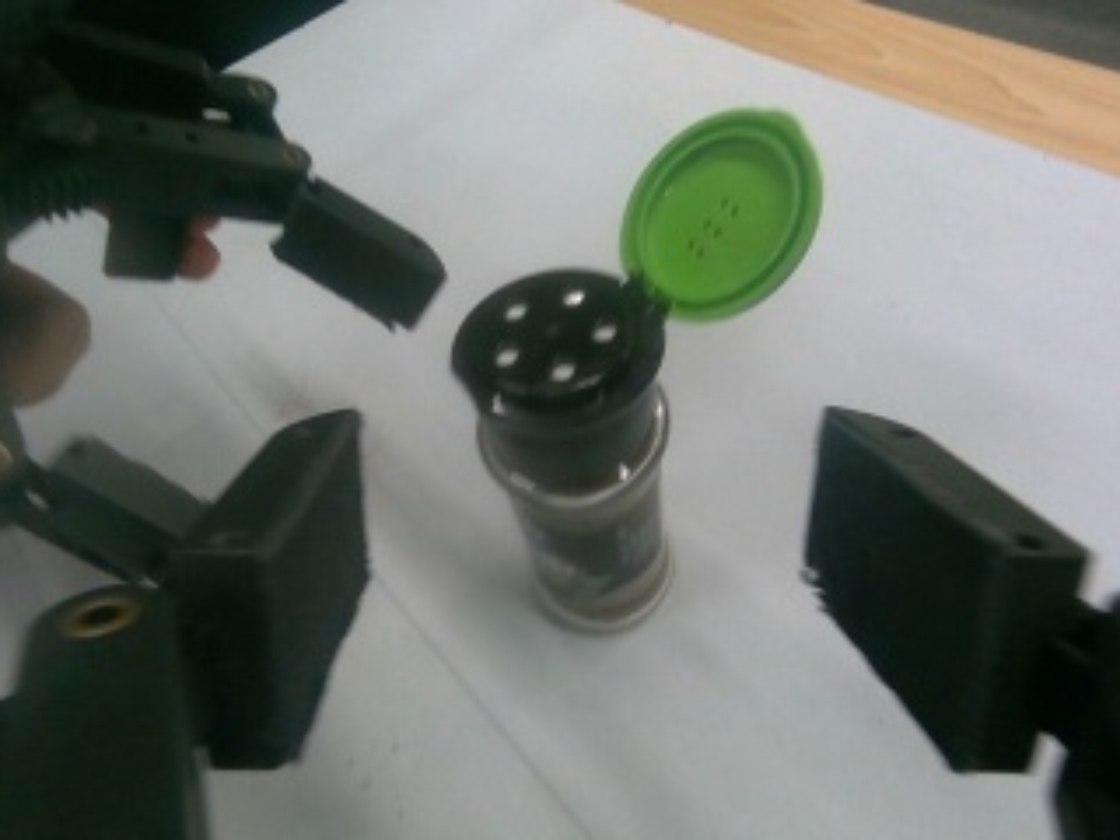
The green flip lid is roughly 1.5 inches across.
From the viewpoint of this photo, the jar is 5.9 inches away.
